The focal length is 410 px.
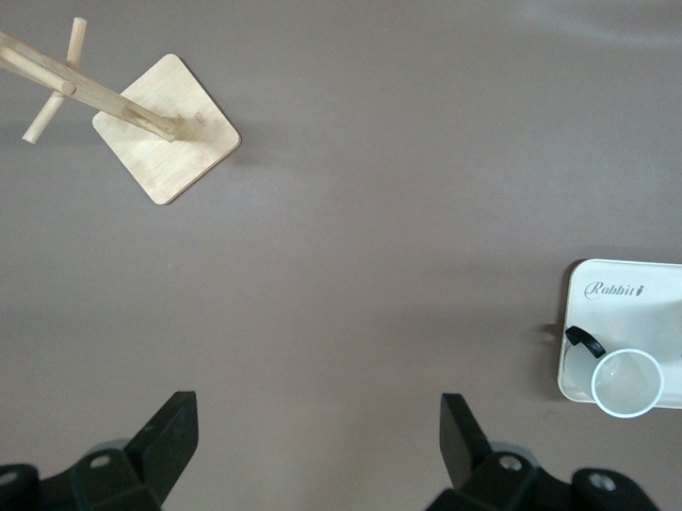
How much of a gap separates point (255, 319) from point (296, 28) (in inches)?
17.02

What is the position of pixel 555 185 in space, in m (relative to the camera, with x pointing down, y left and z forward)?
(-0.110, -0.312, 0.606)

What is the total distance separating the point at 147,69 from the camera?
0.599m

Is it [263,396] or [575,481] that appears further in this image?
[263,396]

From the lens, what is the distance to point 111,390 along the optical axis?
0.644 metres

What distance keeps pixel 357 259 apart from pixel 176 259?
274 millimetres

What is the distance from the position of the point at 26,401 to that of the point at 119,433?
0.155m

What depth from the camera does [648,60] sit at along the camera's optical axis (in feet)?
1.926

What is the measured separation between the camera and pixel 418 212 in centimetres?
61.3

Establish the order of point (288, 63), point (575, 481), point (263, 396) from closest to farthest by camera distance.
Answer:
1. point (575, 481)
2. point (288, 63)
3. point (263, 396)

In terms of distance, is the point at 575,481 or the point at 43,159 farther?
the point at 43,159

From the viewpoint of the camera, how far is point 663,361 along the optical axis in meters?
0.626

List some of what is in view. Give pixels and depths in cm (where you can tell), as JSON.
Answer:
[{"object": "cup", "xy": [627, 382], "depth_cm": 58.8}, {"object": "stand", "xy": [166, 128]}]

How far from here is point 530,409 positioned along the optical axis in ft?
2.096

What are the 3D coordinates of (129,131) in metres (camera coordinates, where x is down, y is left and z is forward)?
(-0.188, 0.314, 0.599)

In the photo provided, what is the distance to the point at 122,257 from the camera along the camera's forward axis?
62.5cm

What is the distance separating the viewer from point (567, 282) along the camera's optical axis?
0.620 meters

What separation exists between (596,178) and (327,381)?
0.505 m
